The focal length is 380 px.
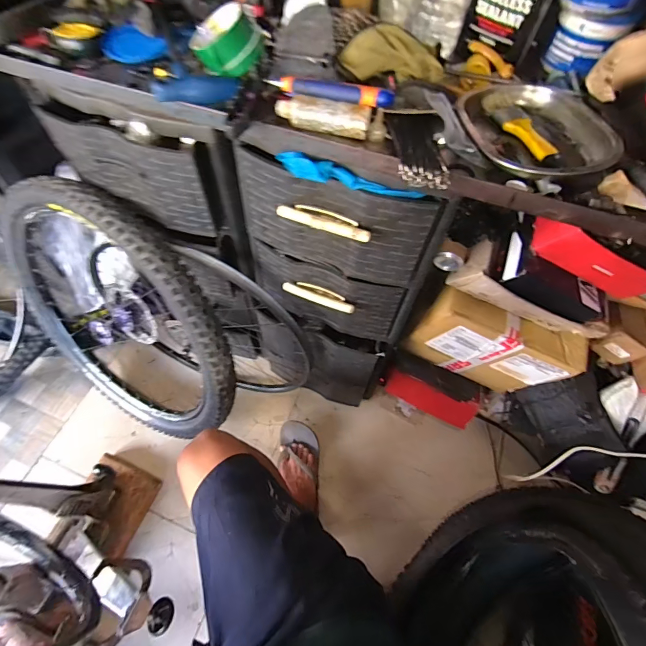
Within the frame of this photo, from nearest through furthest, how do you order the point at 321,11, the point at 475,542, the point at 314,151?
1. the point at 314,151
2. the point at 321,11
3. the point at 475,542

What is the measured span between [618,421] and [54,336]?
1.431 meters

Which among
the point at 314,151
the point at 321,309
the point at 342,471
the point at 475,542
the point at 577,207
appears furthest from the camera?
the point at 342,471

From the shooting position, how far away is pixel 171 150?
0.538 meters

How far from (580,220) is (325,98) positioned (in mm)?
330

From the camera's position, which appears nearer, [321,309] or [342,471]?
[321,309]

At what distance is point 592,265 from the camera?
59.7 centimetres

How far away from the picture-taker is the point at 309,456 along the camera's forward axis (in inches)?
41.79

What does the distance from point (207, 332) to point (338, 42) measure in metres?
0.522

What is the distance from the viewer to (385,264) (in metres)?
0.600

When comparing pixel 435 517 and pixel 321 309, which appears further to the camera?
pixel 435 517

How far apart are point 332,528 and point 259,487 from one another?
0.470 m

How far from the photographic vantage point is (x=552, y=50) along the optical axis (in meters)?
0.542

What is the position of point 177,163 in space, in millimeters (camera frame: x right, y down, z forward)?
(-223, -246, 552)

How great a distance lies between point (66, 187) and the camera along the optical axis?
25.89 inches

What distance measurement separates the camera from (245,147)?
518mm

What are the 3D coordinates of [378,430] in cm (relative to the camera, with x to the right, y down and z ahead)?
(16.0, 30.8, 114.4)

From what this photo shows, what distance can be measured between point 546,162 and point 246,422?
0.999 m

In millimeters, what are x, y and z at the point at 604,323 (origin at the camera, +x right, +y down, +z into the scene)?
(519, -5, 708)

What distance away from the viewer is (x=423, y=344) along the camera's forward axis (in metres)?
0.879

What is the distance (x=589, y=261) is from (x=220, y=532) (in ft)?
2.258

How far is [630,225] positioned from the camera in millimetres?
387

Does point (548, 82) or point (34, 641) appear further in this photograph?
point (34, 641)
